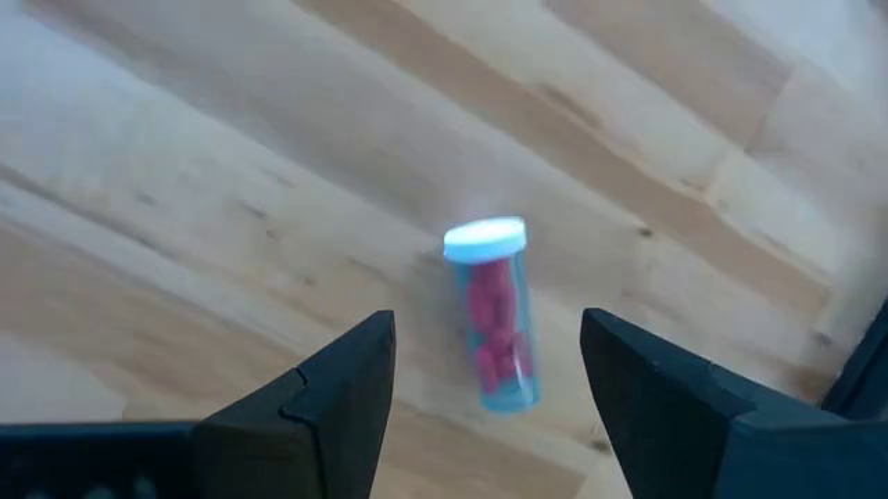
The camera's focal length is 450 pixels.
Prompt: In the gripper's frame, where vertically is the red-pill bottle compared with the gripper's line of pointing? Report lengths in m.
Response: Up 0.008 meters.

